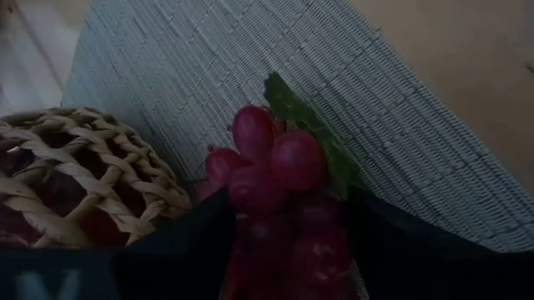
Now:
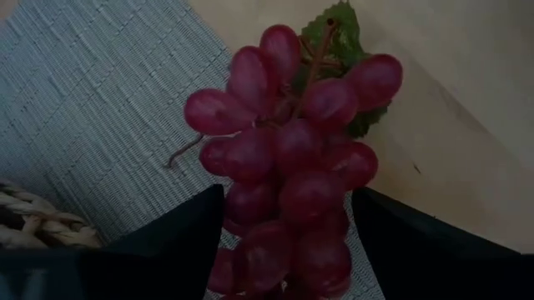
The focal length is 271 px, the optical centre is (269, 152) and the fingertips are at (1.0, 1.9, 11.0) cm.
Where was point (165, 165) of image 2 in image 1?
[233, 95]
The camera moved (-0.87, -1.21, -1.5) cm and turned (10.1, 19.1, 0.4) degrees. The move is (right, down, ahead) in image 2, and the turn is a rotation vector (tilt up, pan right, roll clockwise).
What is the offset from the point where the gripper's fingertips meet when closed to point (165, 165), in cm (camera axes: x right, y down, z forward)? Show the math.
Match in image 1: (233, 95)
Lens distortion: small
Corrected for the turn = (233, 95) rotated by (-10.1, -19.1, -0.4) degrees = (134, 141)
Shift in x = 134 − 165 = -31 px
Pixels from centre = 134 − 269 = -135 px
Depth = (focal length × move right − pixels from centre × move ahead) ÷ shift = (271 × (-0.87) − (-135) × (-1.5)) ÷ (-31) = (-235.77 − 202.5) ÷ (-31) = -438.27 ÷ (-31) = 14.1 cm
Right of the camera = (x − centre x) × depth ÷ focal length = (165 − 269) × 14.1 ÷ 271 = -5.4 cm
Down from the camera = (y − centre y) × depth ÷ focal length = (165 − 152) × 14.1 ÷ 271 = 0.7 cm
Offset = (right, down, depth) − fingertips = (-5.4, 0.7, 14.1) − (1.0, 1.9, 11.0) = (-6.4, -1.2, 3.1) cm
Would closing now pinch that exact spot? no
